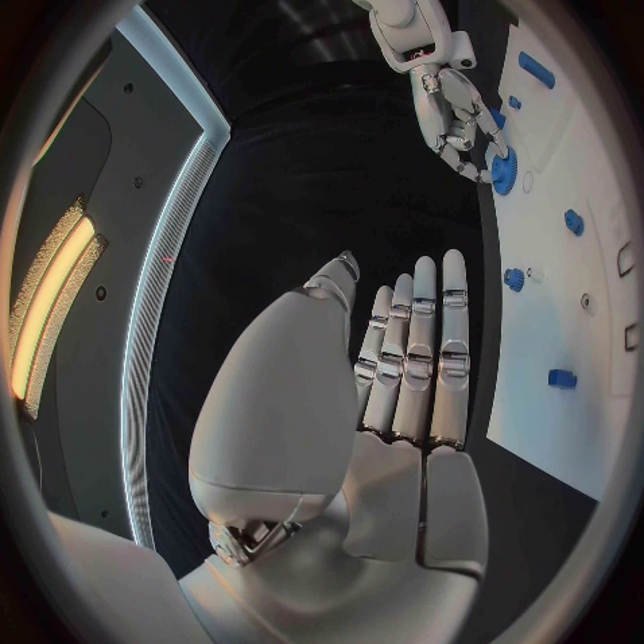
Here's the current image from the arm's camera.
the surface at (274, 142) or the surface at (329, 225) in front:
surface at (329, 225)
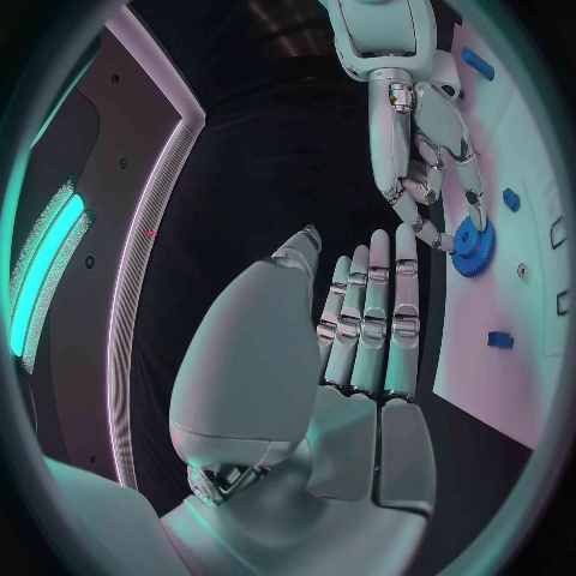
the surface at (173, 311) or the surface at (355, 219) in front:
surface at (355, 219)
